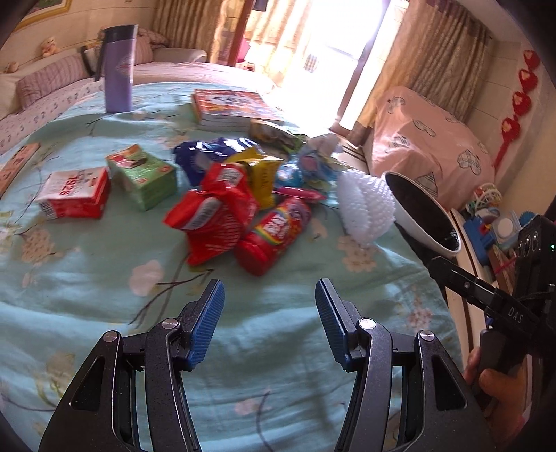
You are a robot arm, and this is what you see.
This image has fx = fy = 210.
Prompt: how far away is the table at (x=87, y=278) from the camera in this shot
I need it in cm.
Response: 12.8 cm or so.

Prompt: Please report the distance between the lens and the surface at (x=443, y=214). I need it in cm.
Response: Close to 34.0 cm.

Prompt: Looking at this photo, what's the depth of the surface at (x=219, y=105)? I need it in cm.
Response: The depth is 35.6 cm.

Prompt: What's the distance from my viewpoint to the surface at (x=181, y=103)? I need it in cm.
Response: About 40.3 cm.

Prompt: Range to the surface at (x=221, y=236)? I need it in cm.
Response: It's 15.8 cm away.

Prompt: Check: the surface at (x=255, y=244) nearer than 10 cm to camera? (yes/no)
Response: No.

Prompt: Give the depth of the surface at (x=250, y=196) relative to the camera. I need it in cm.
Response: About 17.5 cm from the camera.

